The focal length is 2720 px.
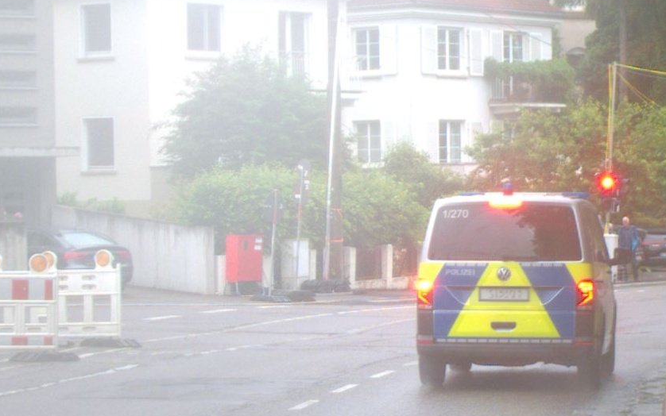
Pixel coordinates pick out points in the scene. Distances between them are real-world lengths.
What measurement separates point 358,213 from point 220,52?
1323 centimetres

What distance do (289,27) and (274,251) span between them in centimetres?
1934

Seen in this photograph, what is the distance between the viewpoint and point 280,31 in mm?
75018

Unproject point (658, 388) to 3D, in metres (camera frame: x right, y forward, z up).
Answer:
(3.18, 26.55, -1.75)

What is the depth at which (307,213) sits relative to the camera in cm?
5859

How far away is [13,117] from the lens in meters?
62.1

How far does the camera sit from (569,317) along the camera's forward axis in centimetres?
2632

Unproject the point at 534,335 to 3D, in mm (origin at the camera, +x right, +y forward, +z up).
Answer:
(1950, 26330, -1224)

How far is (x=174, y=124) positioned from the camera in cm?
7155

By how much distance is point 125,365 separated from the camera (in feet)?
101

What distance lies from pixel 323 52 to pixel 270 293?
20577 millimetres

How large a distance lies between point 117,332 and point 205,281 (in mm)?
21011

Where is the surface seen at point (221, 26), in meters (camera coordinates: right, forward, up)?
(-3.00, 73.50, 4.85)

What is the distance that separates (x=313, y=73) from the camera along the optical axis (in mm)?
69365

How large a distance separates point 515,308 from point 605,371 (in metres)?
1.10

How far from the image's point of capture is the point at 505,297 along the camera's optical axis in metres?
26.4

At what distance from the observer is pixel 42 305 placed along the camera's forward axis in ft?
110
